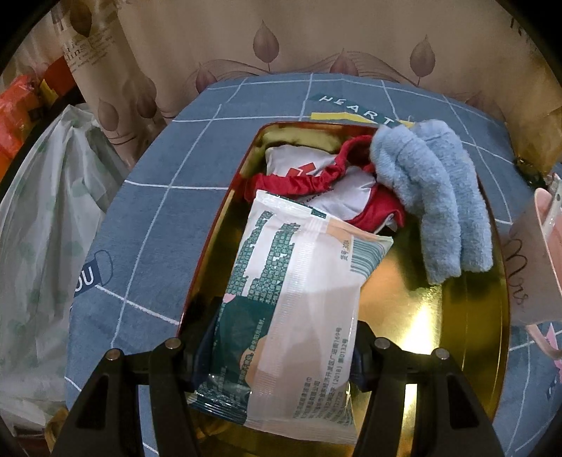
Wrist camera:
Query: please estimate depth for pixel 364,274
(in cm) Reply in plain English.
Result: I'd estimate 9.0 cm.
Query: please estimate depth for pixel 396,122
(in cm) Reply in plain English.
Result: I'd estimate 20.8 cm.
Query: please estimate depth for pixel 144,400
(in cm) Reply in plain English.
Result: I'd estimate 11.4 cm.
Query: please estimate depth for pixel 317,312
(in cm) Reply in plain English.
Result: I'd estimate 8.5 cm.
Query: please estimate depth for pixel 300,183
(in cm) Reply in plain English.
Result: I'd estimate 14.7 cm.
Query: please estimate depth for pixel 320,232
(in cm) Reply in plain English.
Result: I'd estimate 10.8 cm.
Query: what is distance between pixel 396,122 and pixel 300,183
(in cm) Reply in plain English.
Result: They're about 18.0 cm apart.
